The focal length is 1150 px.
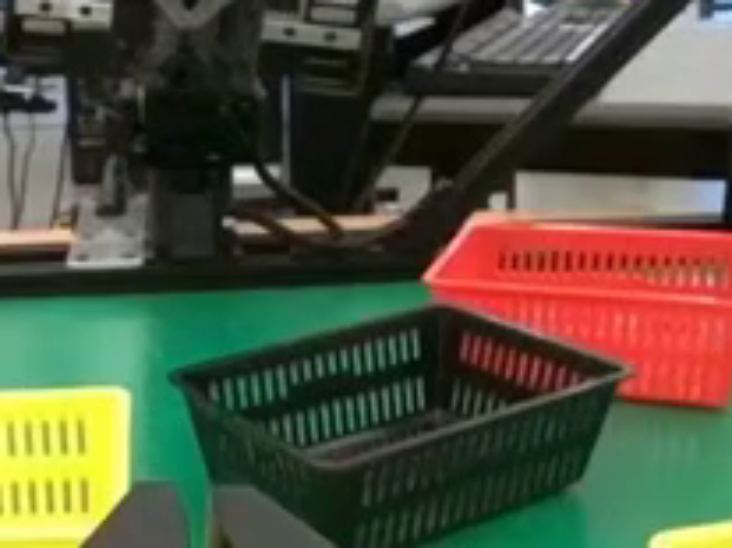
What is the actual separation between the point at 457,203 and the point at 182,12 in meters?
0.30

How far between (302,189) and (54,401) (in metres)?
0.65

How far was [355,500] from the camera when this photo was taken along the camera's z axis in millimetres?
416

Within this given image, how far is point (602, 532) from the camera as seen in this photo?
469 mm

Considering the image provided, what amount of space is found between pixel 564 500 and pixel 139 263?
35.9 centimetres

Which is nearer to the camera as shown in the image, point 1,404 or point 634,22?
point 1,404

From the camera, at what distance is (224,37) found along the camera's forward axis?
0.56 meters

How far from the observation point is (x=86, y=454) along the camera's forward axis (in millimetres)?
447

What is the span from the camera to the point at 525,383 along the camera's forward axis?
522 mm

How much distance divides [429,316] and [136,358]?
17.6 centimetres

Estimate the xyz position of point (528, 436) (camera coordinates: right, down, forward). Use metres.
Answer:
(0.060, 0.063, 0.466)

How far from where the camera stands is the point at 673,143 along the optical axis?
101.3 cm

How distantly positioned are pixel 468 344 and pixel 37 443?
0.671ft

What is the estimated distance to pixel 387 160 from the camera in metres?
1.07

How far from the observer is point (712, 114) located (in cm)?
100.3

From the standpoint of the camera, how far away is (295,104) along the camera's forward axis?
3.501 feet

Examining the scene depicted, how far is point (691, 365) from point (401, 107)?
0.53m

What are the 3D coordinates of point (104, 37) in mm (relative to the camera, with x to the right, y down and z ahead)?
(-131, -119, 570)

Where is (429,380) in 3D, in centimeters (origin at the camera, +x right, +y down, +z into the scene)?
(2.7, 5.0, 55.7)
